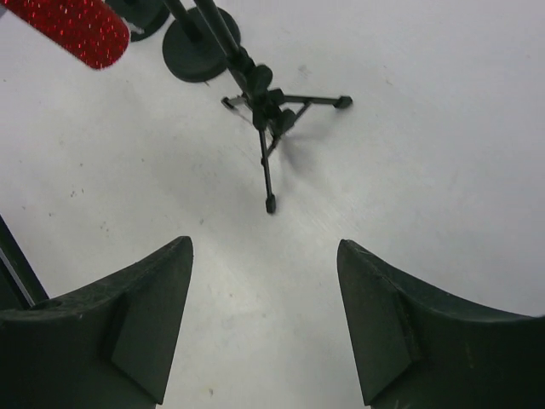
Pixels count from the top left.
<question>So if I just push forward from here, do I pass within 2 cm of the tripod stand seen at (254, 78)? True or false?</question>
<answer>True.</answer>
<question>For the next grasp on the red microphone seen at (86, 27), shift left or shift right? Tell me briefly.</question>
<answer>Hmm, left.</answer>
<question>Estimate how much forward motion is left before the fingertips come level with the tripod stand seen at (254, 78). Tell me briefly.</question>
<answer>Around 14.8 cm to go.</answer>
<question>Along the approach direction, how far is the red microphone seen at (86, 27) past the fingertips? Tell me briefly.</question>
<answer>Something like 13.4 cm.</answer>
